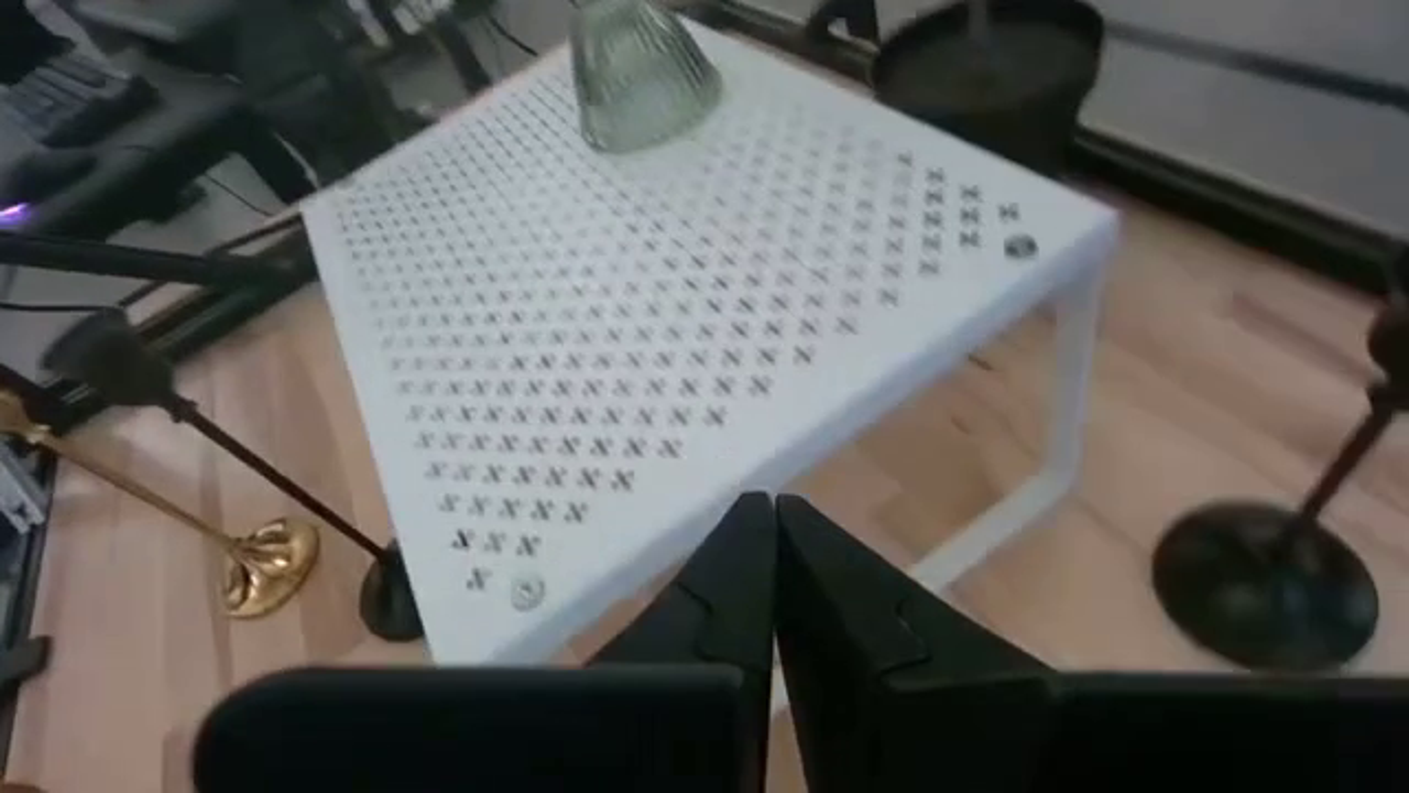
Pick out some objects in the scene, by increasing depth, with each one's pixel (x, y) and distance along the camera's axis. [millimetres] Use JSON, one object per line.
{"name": "white perforated metal shelf", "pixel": [566, 360], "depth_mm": 242}
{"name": "black candlestick holder", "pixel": [104, 353], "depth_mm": 250}
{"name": "black candlestick holder", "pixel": [1255, 584], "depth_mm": 261}
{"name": "clear ribbed glass", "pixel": [641, 80], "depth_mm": 306}
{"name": "black pot", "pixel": [1020, 98], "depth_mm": 360}
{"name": "gold candlestick holder", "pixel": [265, 567], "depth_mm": 435}
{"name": "black computer mouse", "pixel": [34, 177], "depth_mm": 845}
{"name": "black keyboard", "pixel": [73, 100], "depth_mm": 966}

